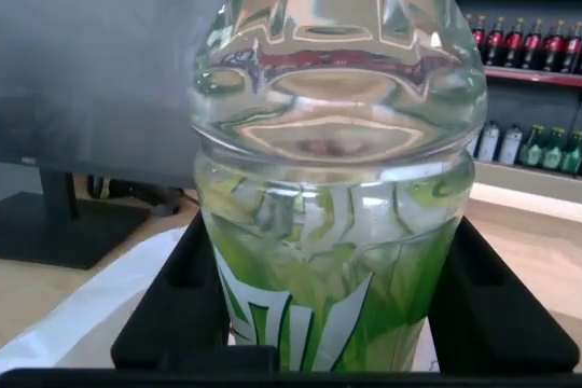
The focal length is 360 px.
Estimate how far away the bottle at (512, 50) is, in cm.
133.7
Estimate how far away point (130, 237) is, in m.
0.522
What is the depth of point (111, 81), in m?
0.449
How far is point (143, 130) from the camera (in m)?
0.453
